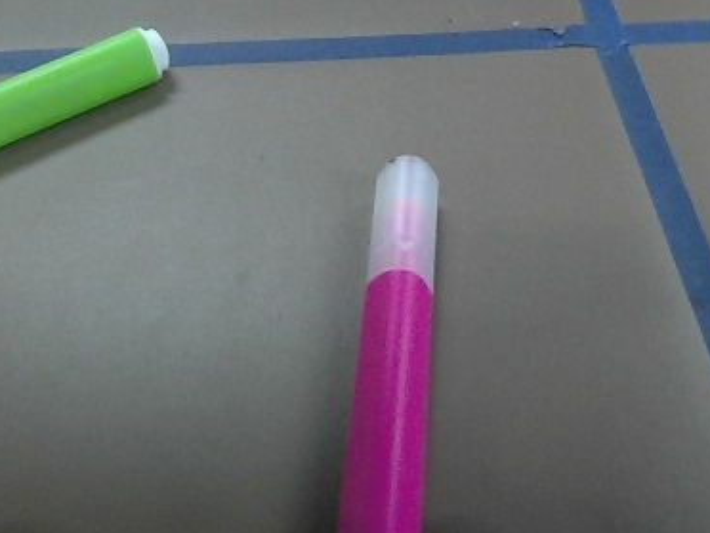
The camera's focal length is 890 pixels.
foreground pick, the surface at (203, 478) vs the surface at (577, 20):
The surface at (203, 478)
depth to the surface at (636, 438):
0.189 m
the surface at (193, 73) or the surface at (514, 377) in front:
The surface at (514, 377)
the surface at (504, 381) distance to camera:
0.197 m
the surface at (296, 507) depth:
0.179 m
